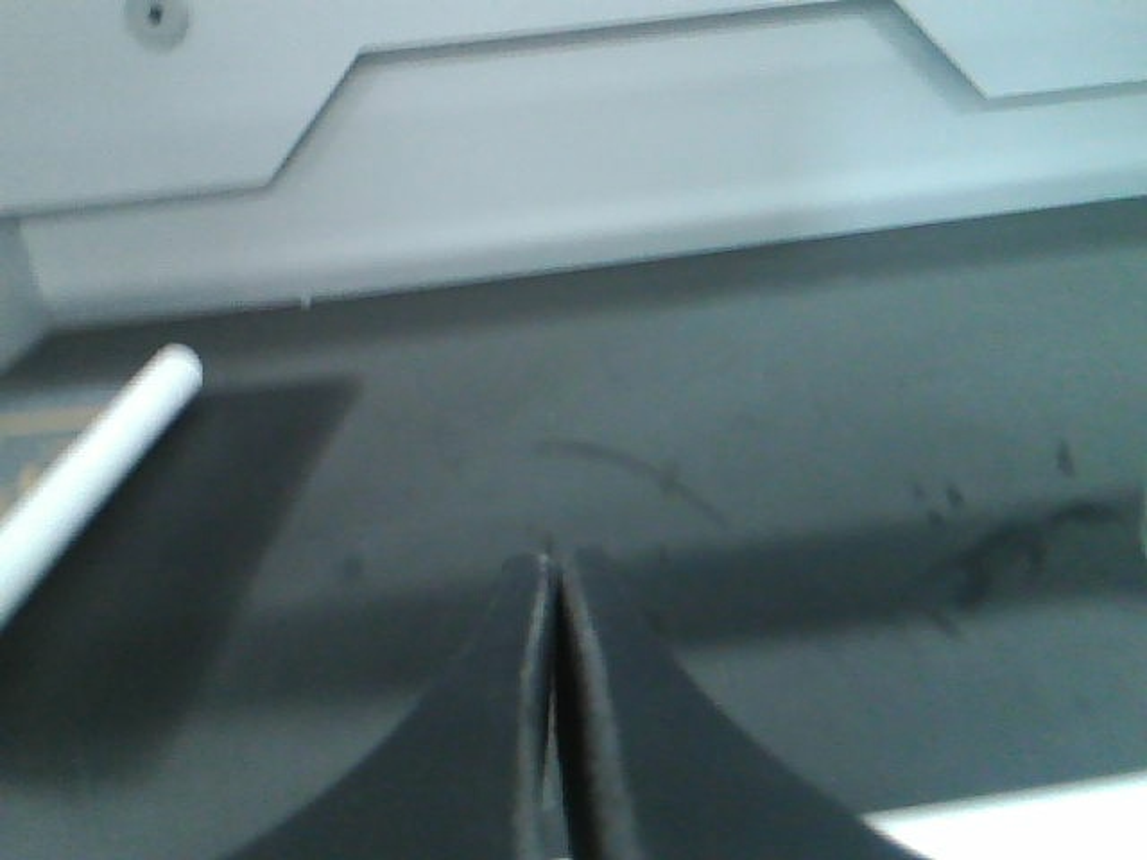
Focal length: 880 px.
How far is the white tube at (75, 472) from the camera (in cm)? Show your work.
Real size ≈ 3.5 cm
Opposite edges: (58, 458), (105, 497)
Size in pixels = √((105 - 58)² + (497 - 458)²) = 61 px
Distance = focal length × real size / size in pixels = 880 × 3.5 / 61 = 50.5 cm
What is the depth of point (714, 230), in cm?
96.7
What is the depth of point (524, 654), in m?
0.089
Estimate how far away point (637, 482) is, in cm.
52.4
